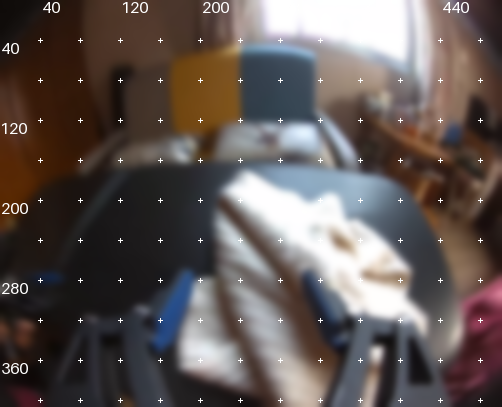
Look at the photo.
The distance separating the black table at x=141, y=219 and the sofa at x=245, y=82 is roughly 0.78 m.
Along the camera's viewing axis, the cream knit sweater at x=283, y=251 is 0.22 m out.
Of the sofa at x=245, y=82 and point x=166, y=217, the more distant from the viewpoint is the sofa at x=245, y=82.
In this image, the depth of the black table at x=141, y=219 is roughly 0.38 m.
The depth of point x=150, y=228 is 0.36 m.
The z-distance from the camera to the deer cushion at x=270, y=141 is 0.73 m.
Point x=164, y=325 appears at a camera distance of 0.07 m.
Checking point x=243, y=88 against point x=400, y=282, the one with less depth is point x=400, y=282.
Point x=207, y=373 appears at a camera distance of 0.16 m.
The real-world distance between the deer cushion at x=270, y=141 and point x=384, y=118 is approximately 0.73 m.
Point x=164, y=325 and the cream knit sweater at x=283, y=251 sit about 0.17 m from each other.
